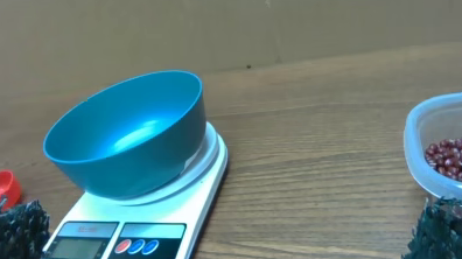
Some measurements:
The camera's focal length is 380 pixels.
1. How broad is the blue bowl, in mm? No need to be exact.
137 millimeters.
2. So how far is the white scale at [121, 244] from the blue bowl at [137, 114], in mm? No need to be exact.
168 millimeters.
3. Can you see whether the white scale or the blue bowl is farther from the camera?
The blue bowl.
